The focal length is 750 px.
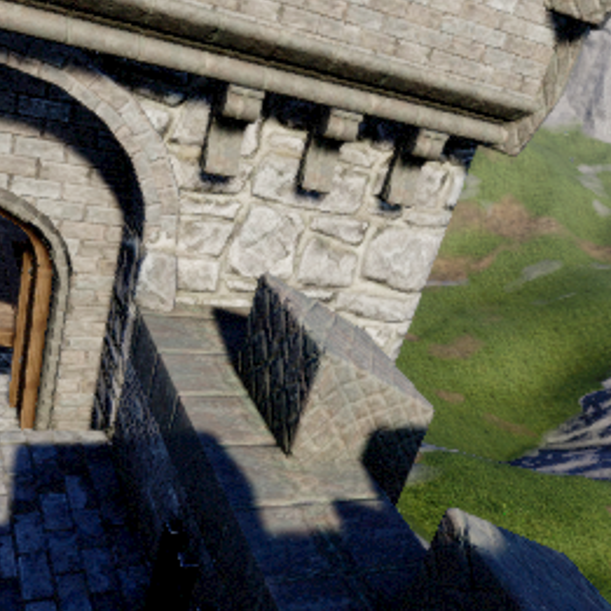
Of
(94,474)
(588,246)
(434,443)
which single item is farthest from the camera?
(588,246)

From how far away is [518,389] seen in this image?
4814cm

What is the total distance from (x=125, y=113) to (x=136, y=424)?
284 centimetres

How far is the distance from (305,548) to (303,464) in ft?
3.13

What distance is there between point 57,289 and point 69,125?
165 centimetres

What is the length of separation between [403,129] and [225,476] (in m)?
4.15

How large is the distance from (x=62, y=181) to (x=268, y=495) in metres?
3.94

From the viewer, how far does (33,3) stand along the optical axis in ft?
18.7

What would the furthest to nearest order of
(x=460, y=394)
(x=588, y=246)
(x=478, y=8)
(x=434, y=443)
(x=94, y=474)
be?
1. (x=588, y=246)
2. (x=460, y=394)
3. (x=434, y=443)
4. (x=94, y=474)
5. (x=478, y=8)

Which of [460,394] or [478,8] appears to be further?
[460,394]

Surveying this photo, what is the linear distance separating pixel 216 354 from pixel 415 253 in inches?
113

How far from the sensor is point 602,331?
51871 mm

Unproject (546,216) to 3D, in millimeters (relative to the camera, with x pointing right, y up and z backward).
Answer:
(21994, 7731, -68463)

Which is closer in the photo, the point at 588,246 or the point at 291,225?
the point at 291,225

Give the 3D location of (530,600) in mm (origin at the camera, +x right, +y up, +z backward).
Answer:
(1099, -1448, -3495)

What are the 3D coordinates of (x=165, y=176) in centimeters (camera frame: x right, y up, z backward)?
(-126, 112, -697)

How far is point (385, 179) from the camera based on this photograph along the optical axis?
7.98 meters

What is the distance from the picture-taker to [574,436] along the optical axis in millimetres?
42806

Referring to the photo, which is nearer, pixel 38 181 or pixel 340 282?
pixel 38 181

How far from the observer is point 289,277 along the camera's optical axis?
8.10 meters

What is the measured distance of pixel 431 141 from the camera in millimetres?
7590

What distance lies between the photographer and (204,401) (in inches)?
243

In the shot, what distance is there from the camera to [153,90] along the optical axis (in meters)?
6.67
